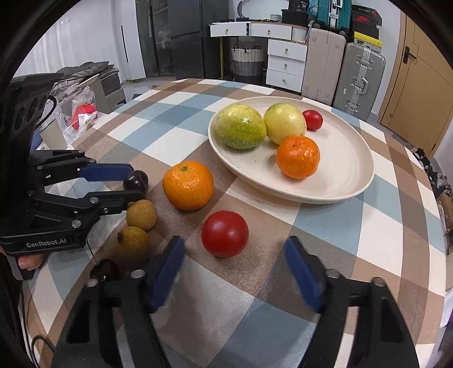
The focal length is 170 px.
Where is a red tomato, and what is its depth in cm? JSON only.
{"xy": [225, 233], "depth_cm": 10.2}
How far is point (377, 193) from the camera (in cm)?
15.3
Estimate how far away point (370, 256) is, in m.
0.111
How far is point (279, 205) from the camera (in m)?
0.146
